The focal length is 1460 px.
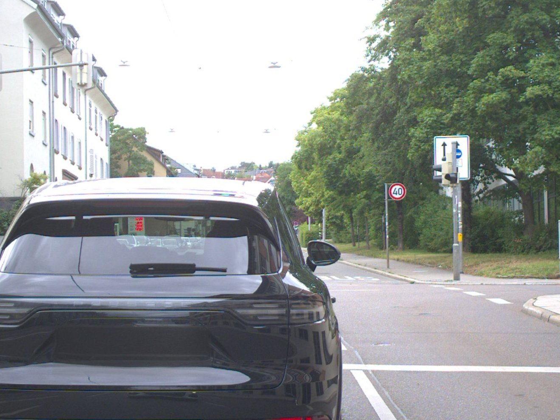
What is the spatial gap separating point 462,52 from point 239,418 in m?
39.3

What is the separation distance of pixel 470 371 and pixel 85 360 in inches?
318

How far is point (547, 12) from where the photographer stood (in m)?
41.5

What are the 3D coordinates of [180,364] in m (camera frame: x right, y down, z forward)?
(-0.44, 0.68, 6.41)

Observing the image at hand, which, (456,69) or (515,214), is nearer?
(456,69)

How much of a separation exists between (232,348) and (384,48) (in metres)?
47.3

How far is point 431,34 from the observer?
52.4m

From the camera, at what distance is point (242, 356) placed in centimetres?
656

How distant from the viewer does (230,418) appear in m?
6.45

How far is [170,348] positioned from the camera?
253 inches

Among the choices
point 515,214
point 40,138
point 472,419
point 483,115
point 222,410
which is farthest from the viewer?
point 40,138

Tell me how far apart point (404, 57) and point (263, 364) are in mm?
47500

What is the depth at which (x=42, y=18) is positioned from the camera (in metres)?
69.3

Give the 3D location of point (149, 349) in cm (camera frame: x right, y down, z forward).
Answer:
(-58, 61, 642)

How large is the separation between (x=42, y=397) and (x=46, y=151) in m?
65.5

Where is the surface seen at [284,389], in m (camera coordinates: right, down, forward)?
(0.02, 0.80, 6.51)

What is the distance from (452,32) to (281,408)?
38.5 meters

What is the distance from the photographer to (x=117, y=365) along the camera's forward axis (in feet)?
21.0

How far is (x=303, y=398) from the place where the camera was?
6461 mm

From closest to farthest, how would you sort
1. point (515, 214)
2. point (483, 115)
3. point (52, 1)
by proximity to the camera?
point (483, 115), point (515, 214), point (52, 1)

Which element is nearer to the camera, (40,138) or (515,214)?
(515,214)

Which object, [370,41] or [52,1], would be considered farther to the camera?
[52,1]

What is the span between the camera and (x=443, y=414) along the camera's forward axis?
1092cm
